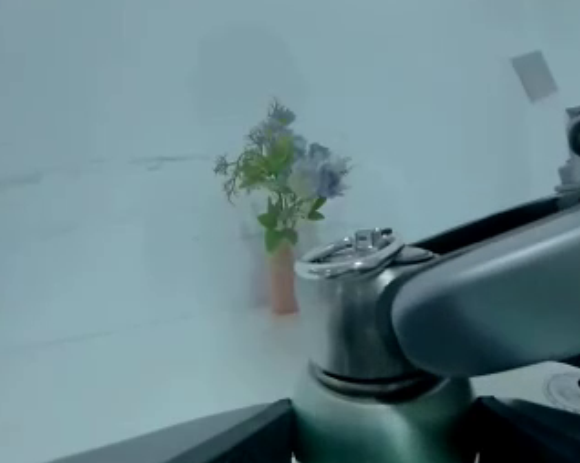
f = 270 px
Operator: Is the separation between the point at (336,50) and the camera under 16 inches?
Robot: no
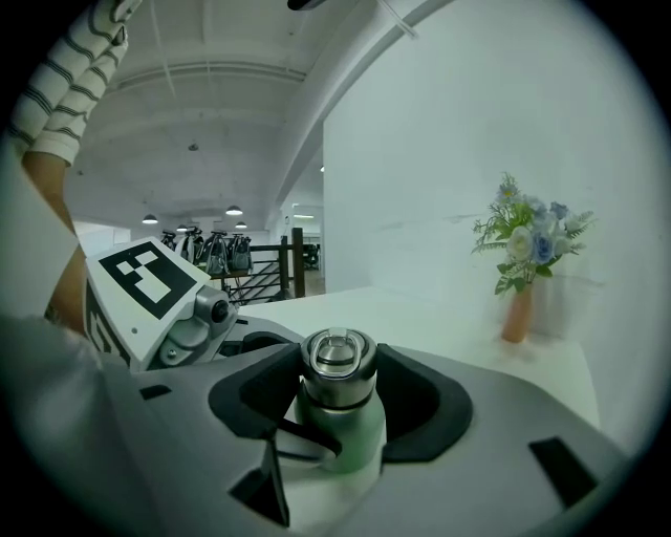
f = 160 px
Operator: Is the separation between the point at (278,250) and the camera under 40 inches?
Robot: no
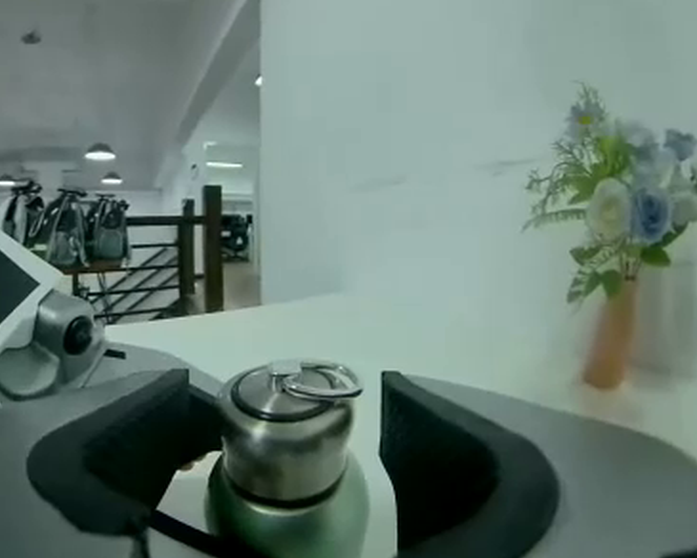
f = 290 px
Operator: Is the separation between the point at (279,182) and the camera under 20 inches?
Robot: no
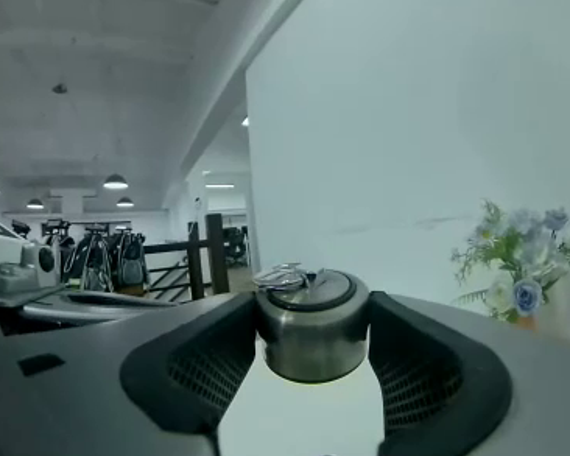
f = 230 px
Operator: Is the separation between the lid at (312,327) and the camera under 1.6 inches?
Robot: no
